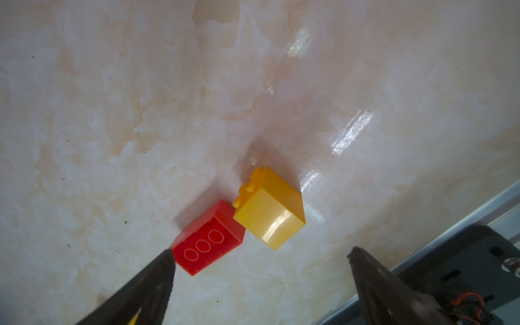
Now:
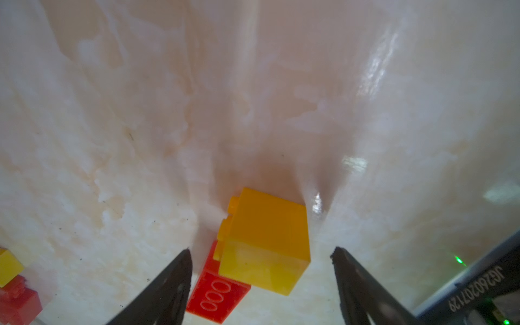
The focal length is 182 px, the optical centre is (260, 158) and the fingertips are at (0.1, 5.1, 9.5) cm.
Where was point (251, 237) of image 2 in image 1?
[274, 195]
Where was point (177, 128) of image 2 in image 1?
[242, 104]
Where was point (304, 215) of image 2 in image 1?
[301, 200]
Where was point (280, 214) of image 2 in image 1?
[288, 192]
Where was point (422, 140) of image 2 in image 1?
[384, 176]
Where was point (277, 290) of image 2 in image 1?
[270, 243]
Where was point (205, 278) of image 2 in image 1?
[207, 225]
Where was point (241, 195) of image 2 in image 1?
[265, 169]
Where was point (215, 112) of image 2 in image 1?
[275, 106]
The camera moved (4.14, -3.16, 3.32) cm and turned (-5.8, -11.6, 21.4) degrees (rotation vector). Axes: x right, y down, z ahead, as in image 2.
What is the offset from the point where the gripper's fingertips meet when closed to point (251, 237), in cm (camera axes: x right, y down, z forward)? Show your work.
In image 1: (274, 195)
Lens distortion: small
With the camera's turn undone = (274, 195) rotated by (5.8, 11.6, -21.4) degrees = (321, 163)
Shift in y = 163 - 237 = -74 px
Pixels from centre = 163 - 158 = 5 px
Depth = (focal length × move down - pixels from centre × move ahead) / shift = (182 × (-3.16) - 5 × 3.32) / (-74) = (-575.12 - 16.6) / (-74) = -591.72 / (-74) = 8.0 cm
Right of the camera ≈ -0.4 cm
Down from the camera ≈ 3.2 cm
Offset = (right, down, depth) - fingertips = (-0.4, 3.2, 8.0) - (0.1, 5.1, 9.5) = (-0.5, -1.9, -1.5) cm
Between the fingers? no
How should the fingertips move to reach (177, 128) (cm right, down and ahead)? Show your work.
In image 1: (242, 104)
Lens distortion: small
With the camera's turn undone = (242, 104) rotated by (5.8, 11.6, -21.4) degrees = (256, 88)
Shift in x = 256 - 177 = 79 px
Pixels from centre = 256 - 260 = -4 px
Depth = (focal length × move right - pixels from centre × move ahead) / shift = (182 × 4.14 - (-4) × 3.32) / 79 = (753.48 - (-13.28)) / 79 = 766.76 / 79 = 9.7 cm
Right of the camera = (x - centre x) × depth / focal length = (177 - 260) × 9.7 / 182 = -4.4 cm
Down from the camera = (y - centre y) × depth / focal length = (128 - 158) × 9.7 / 182 = -1.6 cm
Offset = (right, down, depth) - fingertips = (-4.4, -1.6, 9.7) - (0.1, 5.1, 9.5) = (-4.5, -6.7, 0.2) cm
Between the fingers? no
